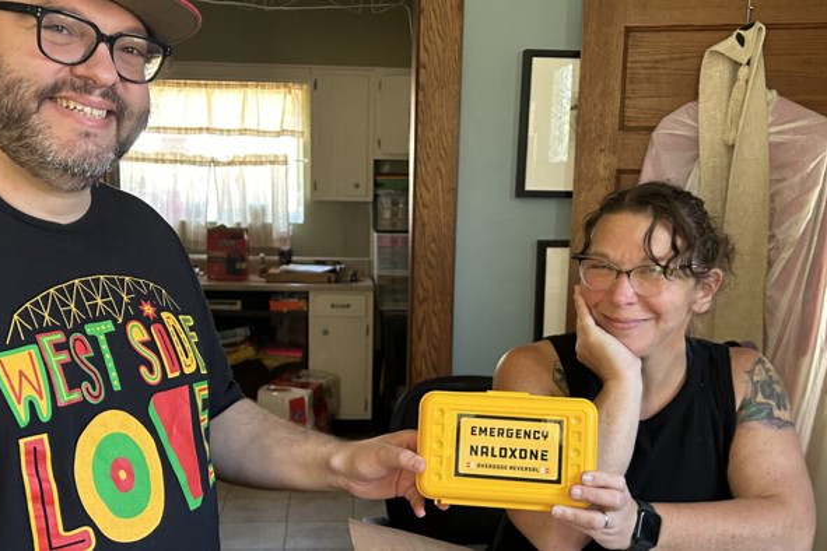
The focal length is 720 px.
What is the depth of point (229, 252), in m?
4.320
